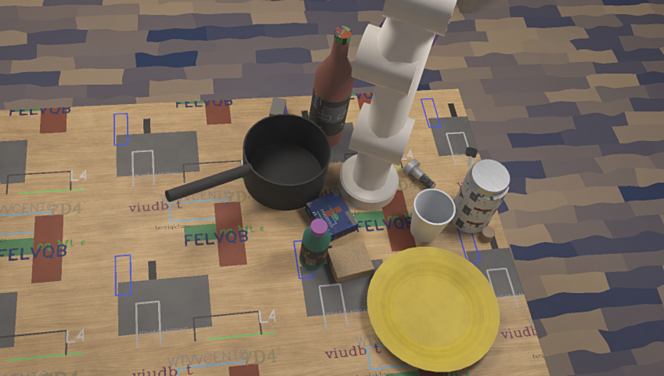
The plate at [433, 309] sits 4.6 feet from the camera.
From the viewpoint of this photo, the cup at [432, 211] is 4.9 feet away.
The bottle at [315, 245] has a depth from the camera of 4.4 feet.
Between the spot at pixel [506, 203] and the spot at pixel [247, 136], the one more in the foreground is the spot at pixel [247, 136].
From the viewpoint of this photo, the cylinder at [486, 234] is 4.8 feet away.
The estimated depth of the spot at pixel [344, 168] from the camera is 4.9 feet.
